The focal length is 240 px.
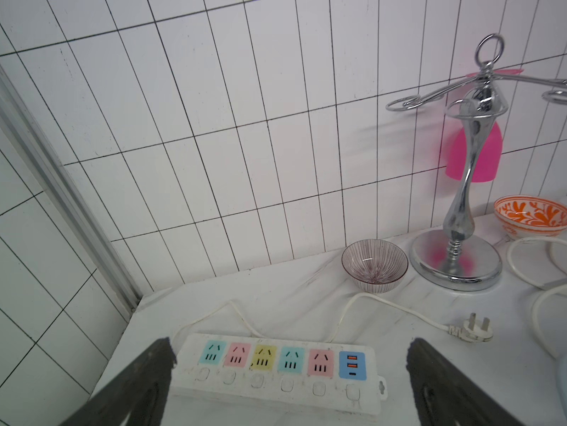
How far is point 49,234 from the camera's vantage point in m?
0.42

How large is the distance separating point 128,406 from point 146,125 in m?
0.43

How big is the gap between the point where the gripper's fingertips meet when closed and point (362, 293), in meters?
0.34

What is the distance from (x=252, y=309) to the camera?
1.454 ft

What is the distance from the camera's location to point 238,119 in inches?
16.49

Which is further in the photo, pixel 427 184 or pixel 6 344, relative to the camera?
pixel 427 184

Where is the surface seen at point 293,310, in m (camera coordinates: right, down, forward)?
(0.020, 0.163, 0.427)

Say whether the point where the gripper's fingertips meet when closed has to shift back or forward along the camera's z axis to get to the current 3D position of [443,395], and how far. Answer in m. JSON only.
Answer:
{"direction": "back", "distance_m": 0.024}

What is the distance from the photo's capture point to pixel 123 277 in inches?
20.69

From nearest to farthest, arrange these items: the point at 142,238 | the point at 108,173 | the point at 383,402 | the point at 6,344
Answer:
the point at 383,402, the point at 6,344, the point at 108,173, the point at 142,238

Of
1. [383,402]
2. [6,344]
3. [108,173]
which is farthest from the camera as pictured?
[108,173]

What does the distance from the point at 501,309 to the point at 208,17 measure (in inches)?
23.55

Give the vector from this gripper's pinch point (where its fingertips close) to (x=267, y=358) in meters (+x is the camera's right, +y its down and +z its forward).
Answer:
(-0.023, 0.139, 0.239)

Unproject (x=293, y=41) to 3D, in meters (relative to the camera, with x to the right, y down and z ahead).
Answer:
(0.016, -0.252, 0.376)

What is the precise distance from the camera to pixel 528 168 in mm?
495

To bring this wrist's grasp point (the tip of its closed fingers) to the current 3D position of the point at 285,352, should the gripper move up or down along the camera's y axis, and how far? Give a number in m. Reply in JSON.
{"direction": "down", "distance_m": 0.133}

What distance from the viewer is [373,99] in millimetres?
422

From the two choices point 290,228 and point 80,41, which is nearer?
point 80,41

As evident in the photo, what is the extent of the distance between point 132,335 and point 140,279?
12.7cm

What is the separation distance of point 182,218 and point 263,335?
0.873ft

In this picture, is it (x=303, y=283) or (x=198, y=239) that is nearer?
(x=303, y=283)

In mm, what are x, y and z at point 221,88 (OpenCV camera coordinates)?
(-102, -191, 395)

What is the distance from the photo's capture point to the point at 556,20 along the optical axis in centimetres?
37.9

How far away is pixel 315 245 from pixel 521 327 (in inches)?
13.64

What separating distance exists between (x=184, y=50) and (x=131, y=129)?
0.15 meters

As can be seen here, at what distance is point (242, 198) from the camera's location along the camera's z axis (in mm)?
485

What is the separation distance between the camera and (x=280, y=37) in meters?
0.37
